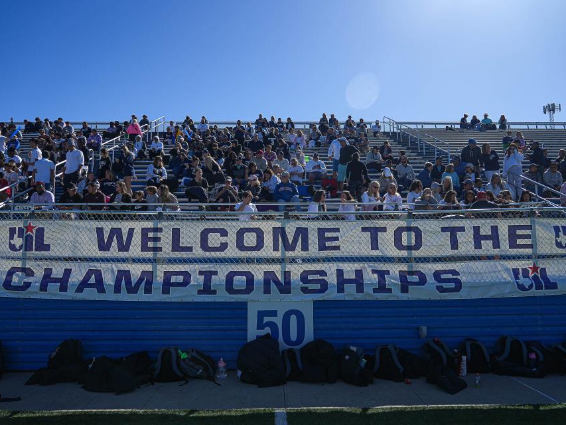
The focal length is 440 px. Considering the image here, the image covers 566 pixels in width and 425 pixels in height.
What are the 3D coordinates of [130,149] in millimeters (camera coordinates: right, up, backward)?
(-5276, 2168, -15293)

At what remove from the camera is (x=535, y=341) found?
674 cm

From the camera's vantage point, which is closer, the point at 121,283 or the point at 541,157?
the point at 121,283

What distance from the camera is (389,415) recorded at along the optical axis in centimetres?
506

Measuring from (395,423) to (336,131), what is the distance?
52.5 feet

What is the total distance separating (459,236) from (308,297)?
2.45m

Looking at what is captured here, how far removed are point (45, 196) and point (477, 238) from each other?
8.25 metres

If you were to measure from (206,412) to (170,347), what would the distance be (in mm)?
1463

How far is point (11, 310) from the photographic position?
6.65 metres

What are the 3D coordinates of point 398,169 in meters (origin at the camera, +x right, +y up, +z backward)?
(3.42, 1.29, -13.18)

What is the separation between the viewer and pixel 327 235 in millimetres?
6679

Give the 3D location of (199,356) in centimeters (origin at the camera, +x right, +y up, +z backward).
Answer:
(-120, -206, -636)

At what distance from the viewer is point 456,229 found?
6.73 m

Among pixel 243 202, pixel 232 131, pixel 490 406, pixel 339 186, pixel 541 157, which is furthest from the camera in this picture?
pixel 232 131

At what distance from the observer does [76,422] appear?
194 inches

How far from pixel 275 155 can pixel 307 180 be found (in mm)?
2083

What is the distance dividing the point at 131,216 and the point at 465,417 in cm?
544

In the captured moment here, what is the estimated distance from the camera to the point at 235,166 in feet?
42.9

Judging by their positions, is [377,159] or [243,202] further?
[377,159]

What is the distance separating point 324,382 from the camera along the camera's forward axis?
613 centimetres

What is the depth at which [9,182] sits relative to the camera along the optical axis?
11.4 m

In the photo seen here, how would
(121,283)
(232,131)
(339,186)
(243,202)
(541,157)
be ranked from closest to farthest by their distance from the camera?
(121,283)
(243,202)
(339,186)
(541,157)
(232,131)

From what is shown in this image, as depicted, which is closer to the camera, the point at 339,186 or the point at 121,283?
the point at 121,283
